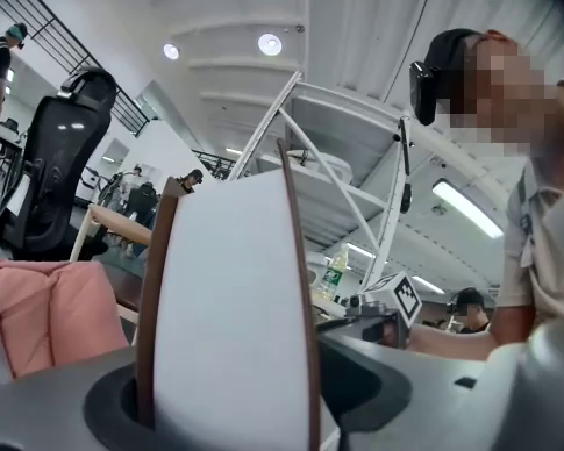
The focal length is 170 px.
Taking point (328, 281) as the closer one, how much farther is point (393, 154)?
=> 17.6 cm
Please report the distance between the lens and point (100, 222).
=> 38.5 cm
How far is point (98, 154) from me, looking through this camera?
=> 331.3 cm
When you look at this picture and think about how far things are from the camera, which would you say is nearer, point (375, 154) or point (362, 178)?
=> point (375, 154)
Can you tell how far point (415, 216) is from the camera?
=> 275.0 cm
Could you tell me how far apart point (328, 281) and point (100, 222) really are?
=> 83.8 cm
